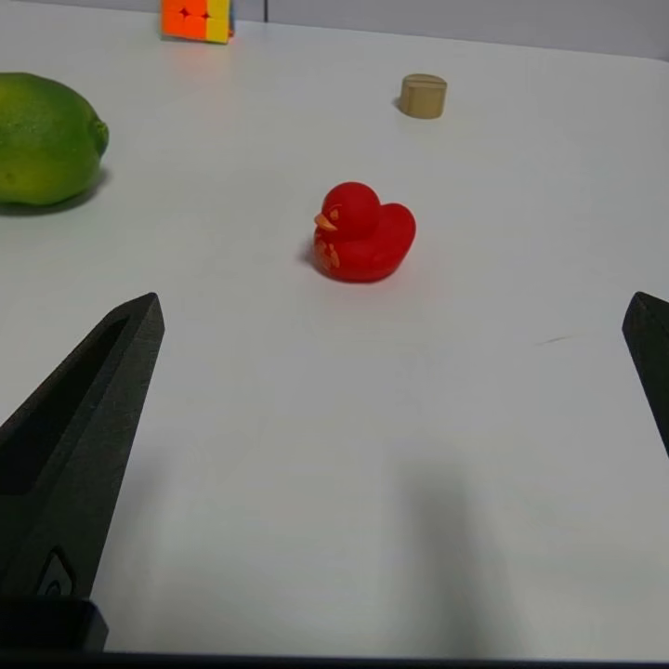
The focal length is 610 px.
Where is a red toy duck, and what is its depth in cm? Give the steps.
Position in the image: (365, 233)
Endpoints: (317, 215), (402, 259)
Size in the image = sqrt((402 - 317)^2 + (259 - 215)^2) = 96 px
Actual size ≈ 4.4 cm
Depth = focal length * actual size / size in the image = 610 * 4.4 / 96 = 28.0 cm
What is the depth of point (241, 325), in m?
0.26
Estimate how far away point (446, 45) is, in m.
0.57
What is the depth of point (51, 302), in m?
0.26
